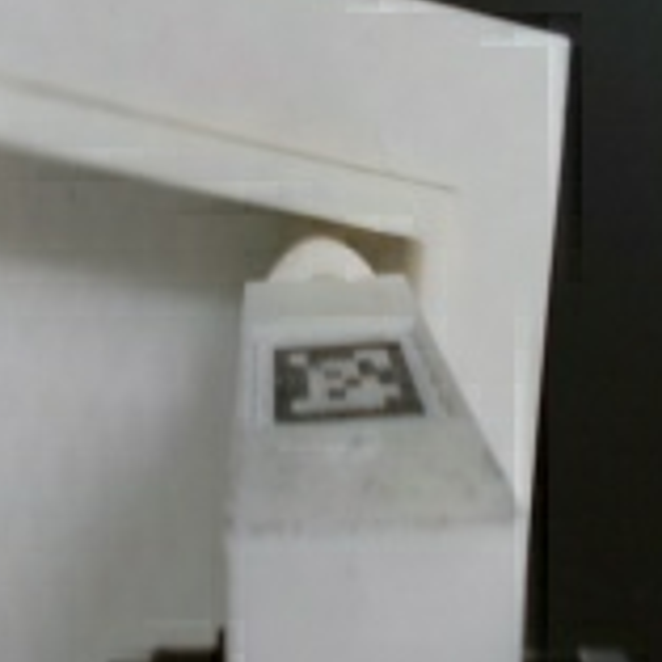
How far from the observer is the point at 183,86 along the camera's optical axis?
0.436 feet

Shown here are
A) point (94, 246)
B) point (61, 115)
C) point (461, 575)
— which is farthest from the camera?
point (94, 246)

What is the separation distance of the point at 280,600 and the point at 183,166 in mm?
79

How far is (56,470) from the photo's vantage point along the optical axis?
0.16 meters

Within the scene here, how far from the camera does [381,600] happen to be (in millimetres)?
68

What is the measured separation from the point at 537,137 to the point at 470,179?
0.048 feet

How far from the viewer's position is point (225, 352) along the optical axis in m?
0.16

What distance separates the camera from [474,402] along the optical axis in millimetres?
141

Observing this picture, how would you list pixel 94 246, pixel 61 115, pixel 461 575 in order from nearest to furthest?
1. pixel 461 575
2. pixel 61 115
3. pixel 94 246

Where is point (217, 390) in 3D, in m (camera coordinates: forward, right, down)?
(0.162, -0.028, 0.008)

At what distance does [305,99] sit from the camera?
0.13 meters

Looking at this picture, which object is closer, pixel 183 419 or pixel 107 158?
pixel 107 158

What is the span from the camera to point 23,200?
0.16 m

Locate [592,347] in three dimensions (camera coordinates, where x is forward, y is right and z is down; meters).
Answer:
(0.171, 0.066, 0.002)

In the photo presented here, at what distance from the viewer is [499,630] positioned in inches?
2.74

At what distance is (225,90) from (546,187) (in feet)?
0.22

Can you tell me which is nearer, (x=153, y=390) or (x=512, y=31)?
(x=512, y=31)

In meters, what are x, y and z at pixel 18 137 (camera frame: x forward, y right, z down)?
(0.131, -0.062, -0.022)

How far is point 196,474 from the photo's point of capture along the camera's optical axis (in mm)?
163

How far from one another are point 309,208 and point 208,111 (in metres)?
0.02

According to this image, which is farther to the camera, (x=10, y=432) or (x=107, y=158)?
(x=10, y=432)

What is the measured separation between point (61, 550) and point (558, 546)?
126 mm

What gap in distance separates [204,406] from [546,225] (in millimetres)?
82
